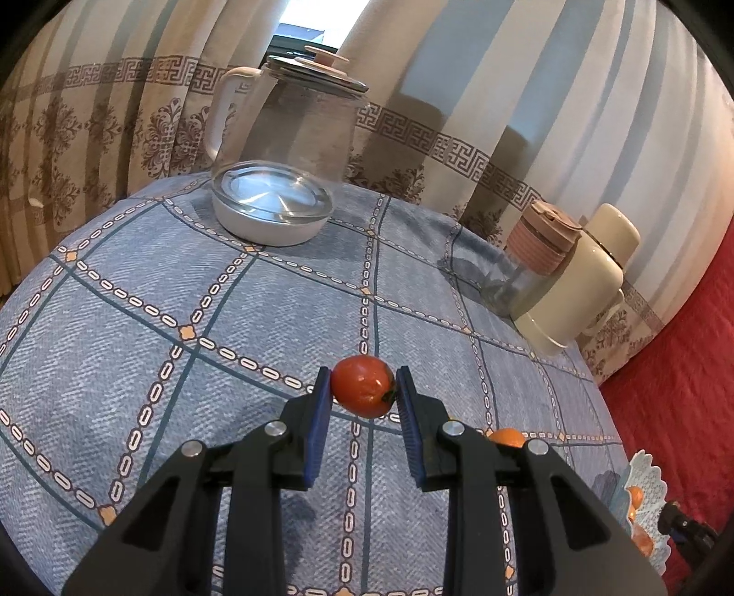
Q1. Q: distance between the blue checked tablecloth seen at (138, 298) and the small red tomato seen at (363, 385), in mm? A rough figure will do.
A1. 168

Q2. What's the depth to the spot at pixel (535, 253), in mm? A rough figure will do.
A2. 316

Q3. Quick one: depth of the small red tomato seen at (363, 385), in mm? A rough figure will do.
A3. 113

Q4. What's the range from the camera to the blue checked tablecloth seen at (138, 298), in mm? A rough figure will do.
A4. 153

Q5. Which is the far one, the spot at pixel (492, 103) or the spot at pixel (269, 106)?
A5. spot at pixel (492, 103)

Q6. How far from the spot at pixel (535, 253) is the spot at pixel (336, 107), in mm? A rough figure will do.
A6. 293

